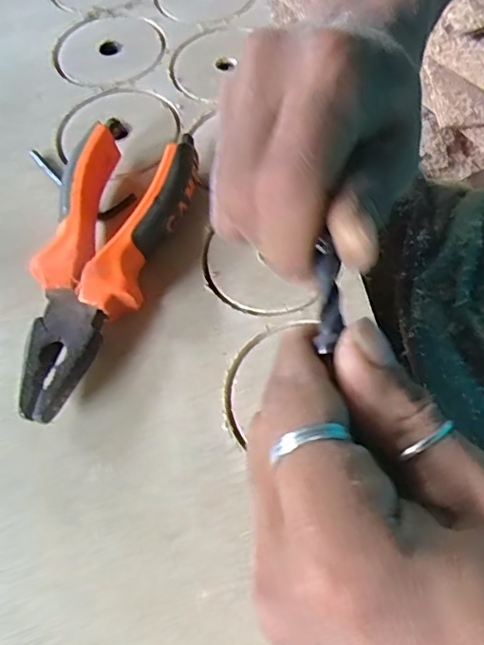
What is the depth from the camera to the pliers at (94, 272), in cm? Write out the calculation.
Edge pixels: (184, 134), (47, 422)
Physical size parallel to the image plane ≈ 14.3 cm
Size in the image = √((184 - 47)² + (422 - 134)²) = 319 px
Focal length ≈ 530 px
Depth = focal length × physical size / size in the image = 530 × 14.3 / 319 = 23.8 cm
